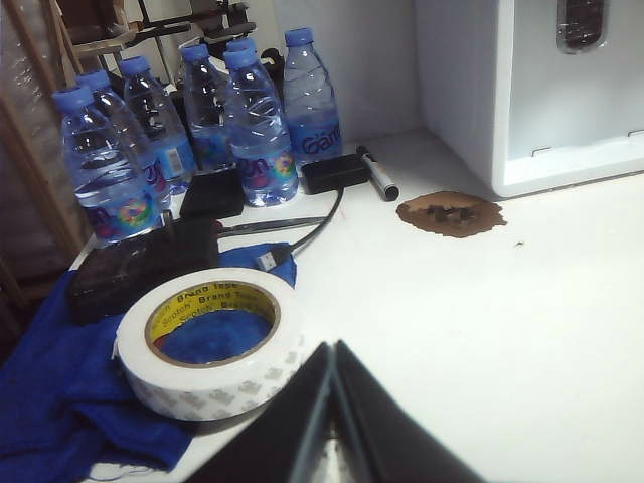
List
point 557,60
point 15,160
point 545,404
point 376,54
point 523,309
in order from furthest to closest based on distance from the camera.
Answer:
point 15,160
point 376,54
point 557,60
point 523,309
point 545,404

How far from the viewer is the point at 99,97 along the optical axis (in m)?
0.476

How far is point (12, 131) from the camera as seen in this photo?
162.0 cm

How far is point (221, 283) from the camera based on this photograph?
335mm

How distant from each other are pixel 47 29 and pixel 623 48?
2.336 m

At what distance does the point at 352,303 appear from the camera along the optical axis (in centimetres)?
36.4

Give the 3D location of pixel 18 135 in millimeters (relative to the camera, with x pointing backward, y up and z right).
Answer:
(-1635, 384, -1113)

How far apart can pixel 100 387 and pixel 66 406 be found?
0.078 feet

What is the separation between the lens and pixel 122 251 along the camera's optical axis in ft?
1.250

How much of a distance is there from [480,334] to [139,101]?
45.6 cm

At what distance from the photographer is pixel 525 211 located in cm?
42.8

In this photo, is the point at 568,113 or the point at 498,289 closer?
the point at 498,289

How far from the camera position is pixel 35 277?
6.378ft

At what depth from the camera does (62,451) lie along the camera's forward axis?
0.873 feet

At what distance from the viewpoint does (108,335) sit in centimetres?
33.0

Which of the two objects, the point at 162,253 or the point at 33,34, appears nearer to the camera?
the point at 162,253

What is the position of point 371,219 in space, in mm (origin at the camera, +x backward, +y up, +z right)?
(-462, 23, 42)

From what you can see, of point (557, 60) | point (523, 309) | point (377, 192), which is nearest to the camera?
point (523, 309)

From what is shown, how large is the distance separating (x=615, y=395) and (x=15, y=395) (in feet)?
1.226

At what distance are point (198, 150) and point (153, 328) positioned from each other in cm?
36.8

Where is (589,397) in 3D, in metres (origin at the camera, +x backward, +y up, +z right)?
(-0.263, -0.089, 0.148)

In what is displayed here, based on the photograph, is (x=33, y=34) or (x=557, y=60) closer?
(x=557, y=60)

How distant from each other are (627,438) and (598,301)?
0.353 ft
